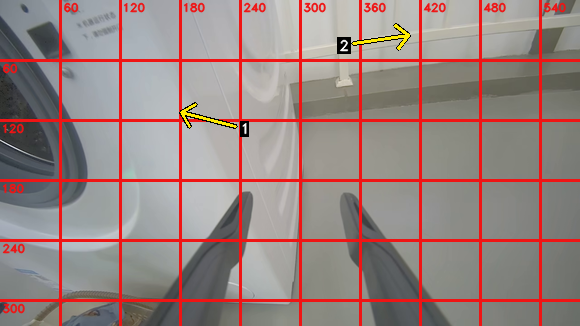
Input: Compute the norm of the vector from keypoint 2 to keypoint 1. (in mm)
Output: 1046 mm
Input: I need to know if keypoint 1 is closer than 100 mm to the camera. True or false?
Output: False
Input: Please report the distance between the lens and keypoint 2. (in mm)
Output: 861 mm
